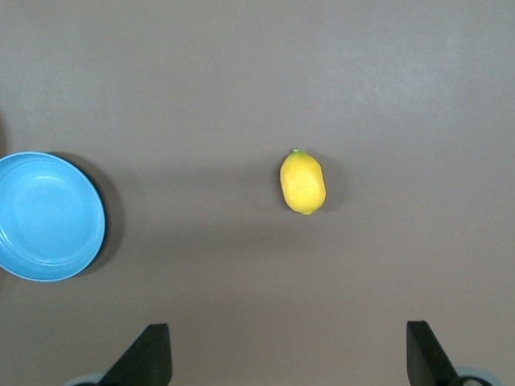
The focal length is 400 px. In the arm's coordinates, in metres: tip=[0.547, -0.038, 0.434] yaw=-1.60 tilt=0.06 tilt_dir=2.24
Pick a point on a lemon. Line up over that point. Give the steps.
Lemon: pixel (303, 185)
Going straight down, the gripper lands at: (317, 182)
Gap right in the image: about -0.019 m
Gap up in the image: about -0.003 m
Image right, in the arm's axes = (cos(yaw), sin(yaw)) = (cos(-1.60), sin(-1.60)) = (-0.029, -1.000)
Image up, in the arm's axes = (-sin(yaw), cos(yaw)) = (1.000, -0.029)
Move = gap right * image right + gap up * image up = -0.019 * (-0.029, -1.000) + (-0.003) * (1.000, -0.029) = (-0.002, 0.019) m
Goal = tip + move = (0.547, -0.038) + (-0.002, 0.019) = (0.545, -0.019) m
Length of the move = sqrt((-0.002)^2 + 0.019^2) = 0.019 m
Lined up to begin with (within 0.02 m)? 0.019 < 0.02, so yes
